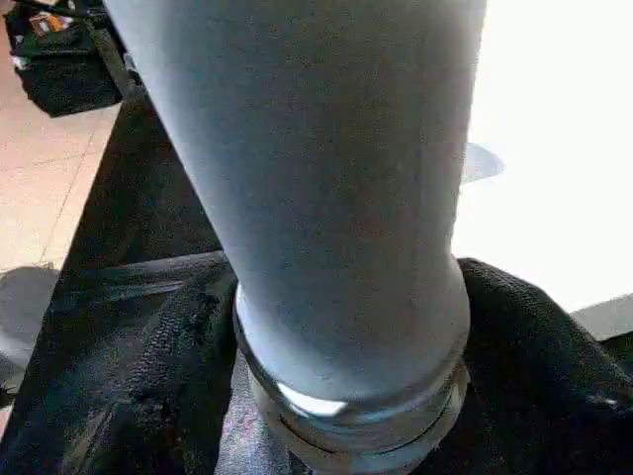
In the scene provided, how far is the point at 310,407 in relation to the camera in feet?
0.258

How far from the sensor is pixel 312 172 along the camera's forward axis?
0.048 meters

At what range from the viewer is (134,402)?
60 mm

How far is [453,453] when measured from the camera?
0.116 metres

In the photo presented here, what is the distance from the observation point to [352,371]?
0.242ft

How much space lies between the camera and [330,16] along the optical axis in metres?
0.038

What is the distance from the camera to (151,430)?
0.058 m

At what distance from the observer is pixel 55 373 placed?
0.145 metres
